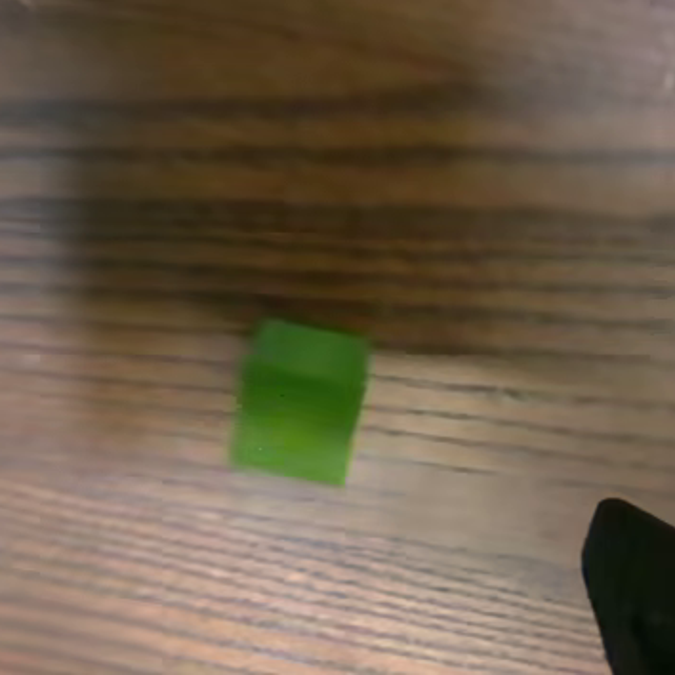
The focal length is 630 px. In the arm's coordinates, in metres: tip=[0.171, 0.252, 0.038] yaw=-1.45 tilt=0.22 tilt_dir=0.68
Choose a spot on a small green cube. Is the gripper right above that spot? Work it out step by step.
Small green cube: at (302, 403)
Going straight down, the gripper lands at: (303, 438)
Error right in the picture ~ 0.000 m
Error up in the picture ~ 0.007 m
Picture right, in the arm's axes = (cos(yaw), sin(yaw)) = (cos(-1.45), sin(-1.45)) = (0.121, -0.993)
Picture up, in the arm's axes = (-sin(yaw), cos(yaw)) = (0.993, 0.121)
Move = error right * picture right + error up * picture up = 0.000 * (0.121, -0.993) + 0.007 * (0.993, 0.121) = (0.007, 0.001) m
New position = tip + move = (0.171, 0.252) + (0.007, 0.001) = (0.178, 0.253) m
Length of the move = sqrt(0.007**2 + 0.001**2) = 0.007 m
Lined up (within 0.02 m)? 0.007 < 0.02, so yes
